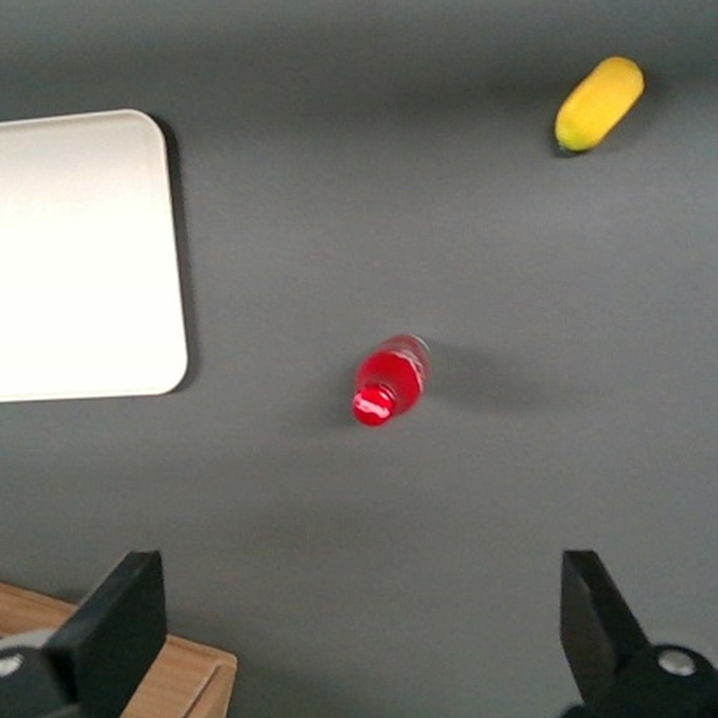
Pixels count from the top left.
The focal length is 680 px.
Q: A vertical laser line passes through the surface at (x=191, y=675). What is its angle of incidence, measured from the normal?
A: about 84°
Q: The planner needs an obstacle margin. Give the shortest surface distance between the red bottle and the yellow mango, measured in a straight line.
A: about 20cm
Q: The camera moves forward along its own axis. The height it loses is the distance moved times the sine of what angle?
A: about 77°
